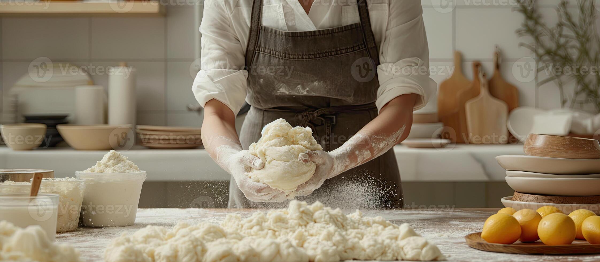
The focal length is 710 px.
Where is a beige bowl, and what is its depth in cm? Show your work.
Position in the image: (96, 136)
Endpoints: (60, 135), (134, 137)
Size in the image = sqrt((134 - 60)^2 + (137 - 135)^2) = 74 px
Actual size: about 25.9 cm
Distance = focal length * actual size / size in the image = 710 * 25.9 / 74 = 248.5 cm
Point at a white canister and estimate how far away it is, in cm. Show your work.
Position in the image: (122, 95)
Endpoints: (122, 63), (122, 124)
Size in the image = 124 - 63 = 61 px
Actual size: about 23.6 cm
Distance = focal length * actual size / size in the image = 710 * 23.6 / 61 = 274.7 cm
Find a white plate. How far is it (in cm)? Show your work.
Position in the image: (426, 142)
Endpoints: (402, 142), (449, 143)
Size in the image = sqrt((449 - 402)^2 + (143 - 142)^2) = 47 px
Actual size: about 16.8 cm
Distance = focal length * actual size / size in the image = 710 * 16.8 / 47 = 253.8 cm
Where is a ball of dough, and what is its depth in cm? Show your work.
Position in the image: (284, 156)
Endpoints: (276, 188), (290, 124)
Size in the image = sqrt((290 - 276)^2 + (188 - 124)^2) = 66 px
Actual size: about 14.0 cm
Distance = focal length * actual size / size in the image = 710 * 14.0 / 66 = 150.6 cm
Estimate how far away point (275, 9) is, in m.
1.840
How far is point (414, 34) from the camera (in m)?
1.788
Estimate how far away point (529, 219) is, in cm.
136.6
